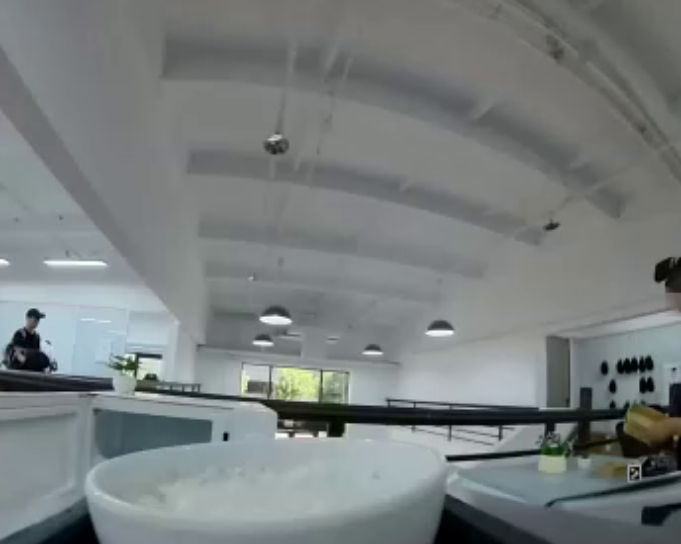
Give me the depth of point (x=299, y=376). 19.9 feet
Depth estimate for point (x=236, y=186), please. 12.8 feet
Please report the distance between the lens and point (x=266, y=273). 18.7 feet
Give the depth of point (x=290, y=216) relative to the camera. 15.1 feet
Judging by depth only, is point (x=503, y=307) nearer to the viewer than point (x=323, y=212)? Reply YES or NO. NO
How far are point (x=2, y=428) and point (x=323, y=212) from each other? 14.6 feet
What's the depth of point (x=2, y=428) in this frame? 0.7 feet
